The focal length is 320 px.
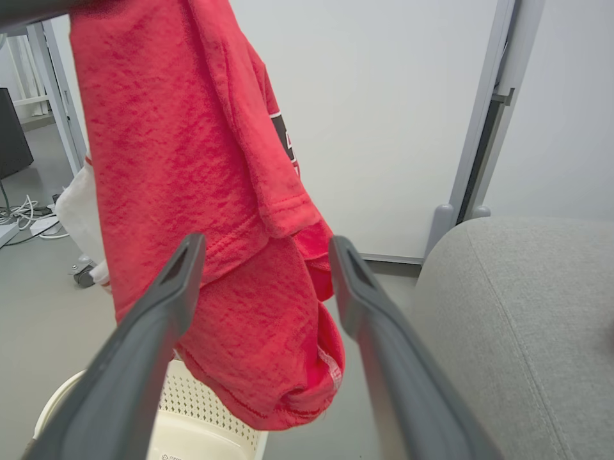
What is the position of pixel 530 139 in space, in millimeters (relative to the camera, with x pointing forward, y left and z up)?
(692, -464, 189)

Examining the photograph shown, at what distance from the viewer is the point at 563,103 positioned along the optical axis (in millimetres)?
649

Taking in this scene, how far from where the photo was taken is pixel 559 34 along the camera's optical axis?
0.59 metres

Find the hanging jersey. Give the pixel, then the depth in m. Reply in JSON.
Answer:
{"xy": [182, 160], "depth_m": 0.141}

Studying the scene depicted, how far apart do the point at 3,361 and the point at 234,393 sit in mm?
790

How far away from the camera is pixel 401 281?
916mm

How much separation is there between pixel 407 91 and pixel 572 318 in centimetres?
51.7

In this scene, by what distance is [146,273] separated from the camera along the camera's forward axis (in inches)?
5.64

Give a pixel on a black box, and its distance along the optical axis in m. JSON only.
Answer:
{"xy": [0, 137], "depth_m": 1.507}

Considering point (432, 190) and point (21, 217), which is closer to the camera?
point (432, 190)

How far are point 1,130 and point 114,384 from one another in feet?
7.52

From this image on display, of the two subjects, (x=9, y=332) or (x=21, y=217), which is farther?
(x=21, y=217)

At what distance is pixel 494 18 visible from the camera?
592 millimetres

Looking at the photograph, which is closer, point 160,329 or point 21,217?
point 160,329

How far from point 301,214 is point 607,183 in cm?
87.1

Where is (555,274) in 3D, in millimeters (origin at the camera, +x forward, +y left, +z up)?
(366, -271, -49)

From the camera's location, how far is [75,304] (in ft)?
2.50

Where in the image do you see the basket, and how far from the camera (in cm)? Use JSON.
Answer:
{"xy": [195, 409], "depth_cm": 51.1}

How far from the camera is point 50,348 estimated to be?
64.4cm

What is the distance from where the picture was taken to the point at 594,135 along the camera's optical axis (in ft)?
2.21
